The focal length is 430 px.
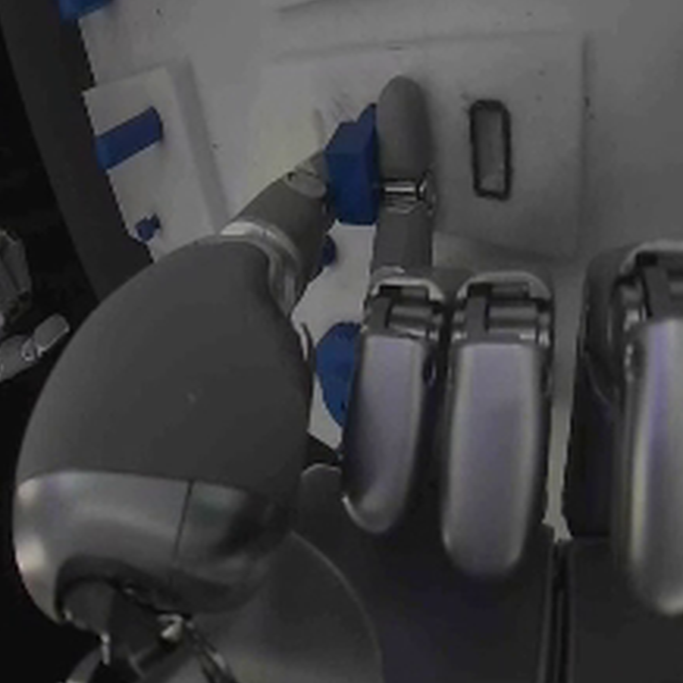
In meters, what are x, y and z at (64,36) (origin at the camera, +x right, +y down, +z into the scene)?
(-0.247, -0.203, 0.284)

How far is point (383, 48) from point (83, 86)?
0.318 metres

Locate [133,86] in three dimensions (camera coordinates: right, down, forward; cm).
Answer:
(-12.0, -11.2, 20.6)

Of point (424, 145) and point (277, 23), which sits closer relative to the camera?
point (424, 145)

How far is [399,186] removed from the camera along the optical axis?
0.388 ft

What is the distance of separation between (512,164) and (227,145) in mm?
143

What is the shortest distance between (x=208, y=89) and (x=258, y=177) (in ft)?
0.144

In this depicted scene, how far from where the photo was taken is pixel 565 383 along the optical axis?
0.141 metres

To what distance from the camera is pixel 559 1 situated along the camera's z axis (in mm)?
83

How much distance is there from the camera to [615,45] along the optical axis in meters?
0.080

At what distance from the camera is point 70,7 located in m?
0.182

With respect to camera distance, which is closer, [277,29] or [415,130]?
[415,130]

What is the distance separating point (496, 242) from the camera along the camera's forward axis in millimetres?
123

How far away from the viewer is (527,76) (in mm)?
92

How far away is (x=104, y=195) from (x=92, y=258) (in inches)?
7.28

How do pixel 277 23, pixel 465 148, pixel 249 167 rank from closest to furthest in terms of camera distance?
pixel 465 148 < pixel 277 23 < pixel 249 167

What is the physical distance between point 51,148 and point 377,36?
0.534 m

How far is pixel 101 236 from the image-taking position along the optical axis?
0.447 m

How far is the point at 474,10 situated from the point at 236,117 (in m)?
0.122

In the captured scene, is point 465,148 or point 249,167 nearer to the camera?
point 465,148

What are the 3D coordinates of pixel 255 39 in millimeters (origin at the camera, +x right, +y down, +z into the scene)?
(-35, -96, 151)

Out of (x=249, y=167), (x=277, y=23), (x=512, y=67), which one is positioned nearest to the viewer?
(x=512, y=67)

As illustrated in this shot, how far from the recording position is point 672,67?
74mm
